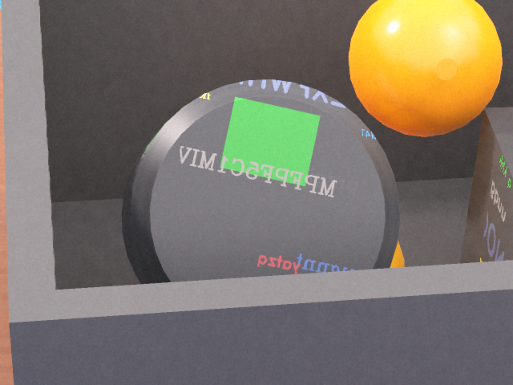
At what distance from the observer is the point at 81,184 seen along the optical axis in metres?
0.82

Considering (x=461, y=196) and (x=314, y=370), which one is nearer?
(x=314, y=370)

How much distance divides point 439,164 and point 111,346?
1.184ft

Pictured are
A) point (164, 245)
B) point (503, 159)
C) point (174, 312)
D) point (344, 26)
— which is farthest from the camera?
point (344, 26)

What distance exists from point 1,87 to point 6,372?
21.2 cm

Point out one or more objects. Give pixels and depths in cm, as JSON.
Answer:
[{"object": "jar", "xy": [260, 189], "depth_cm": 60.1}]

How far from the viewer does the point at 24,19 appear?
629 mm

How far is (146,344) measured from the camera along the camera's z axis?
0.51 metres

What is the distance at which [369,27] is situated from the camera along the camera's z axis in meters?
0.72

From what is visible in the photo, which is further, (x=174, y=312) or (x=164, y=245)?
(x=164, y=245)

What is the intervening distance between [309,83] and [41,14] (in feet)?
0.40

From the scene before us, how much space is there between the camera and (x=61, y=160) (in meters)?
0.82

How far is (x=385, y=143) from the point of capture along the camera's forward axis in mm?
833

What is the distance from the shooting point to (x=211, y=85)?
80.4cm

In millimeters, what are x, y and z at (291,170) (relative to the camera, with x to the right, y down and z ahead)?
(11, -7, 602)

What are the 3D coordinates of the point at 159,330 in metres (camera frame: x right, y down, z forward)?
(-0.026, 0.037, 0.507)

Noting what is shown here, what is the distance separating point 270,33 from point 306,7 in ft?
0.06

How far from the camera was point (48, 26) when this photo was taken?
77.7 cm
